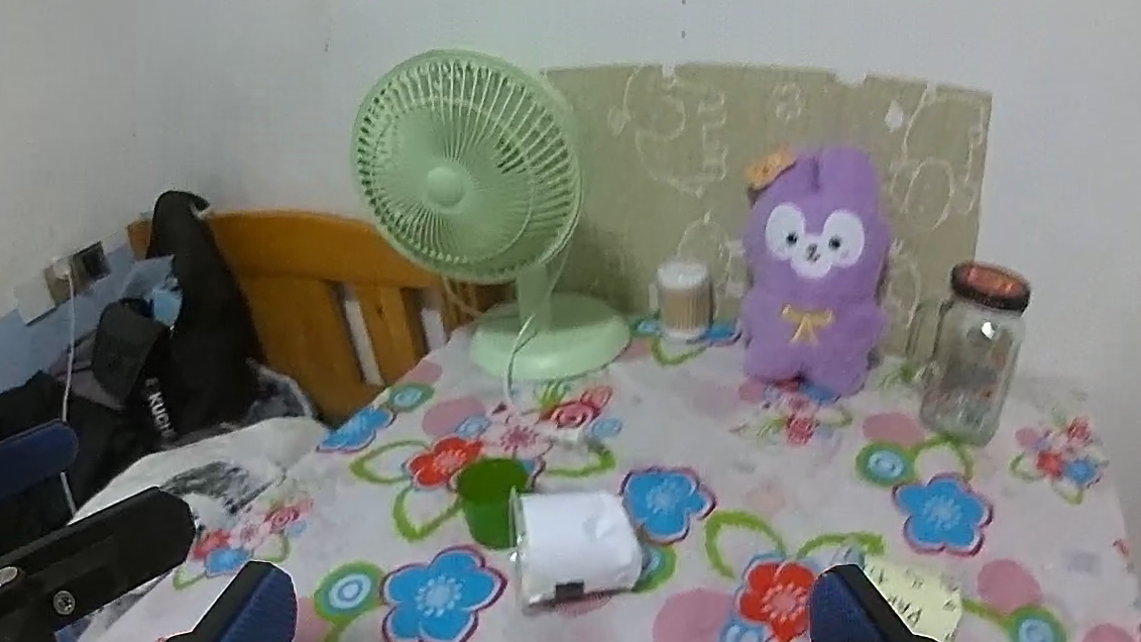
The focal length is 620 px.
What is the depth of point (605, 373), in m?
0.608
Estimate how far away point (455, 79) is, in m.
0.438
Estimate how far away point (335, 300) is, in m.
0.926
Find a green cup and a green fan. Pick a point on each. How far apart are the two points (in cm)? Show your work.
Green cup: pixel (485, 487), depth ~ 43.9 cm
Green fan: pixel (468, 173), depth ~ 46.7 cm
Offset in the image plane ~ 24.1 cm
Depth offset = 46.7 - 43.9 = 2.8 cm
Distance = sqrt(offset in the image plane**2 + depth offset**2) = sqrt(24.1**2 + 2.8**2) = 24.3 cm
